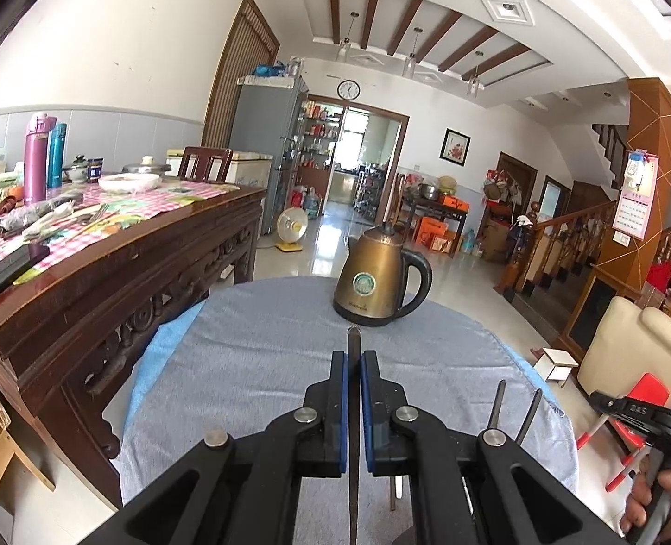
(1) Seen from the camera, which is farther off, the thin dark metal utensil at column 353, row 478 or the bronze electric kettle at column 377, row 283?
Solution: The bronze electric kettle, it's more distant.
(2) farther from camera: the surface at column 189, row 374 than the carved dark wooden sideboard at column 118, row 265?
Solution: Yes.
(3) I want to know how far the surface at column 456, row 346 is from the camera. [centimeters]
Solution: 64.2 cm, roughly.
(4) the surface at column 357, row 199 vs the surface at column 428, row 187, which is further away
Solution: The surface at column 357, row 199, by depth.
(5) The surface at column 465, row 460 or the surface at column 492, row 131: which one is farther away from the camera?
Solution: The surface at column 492, row 131 is further away.
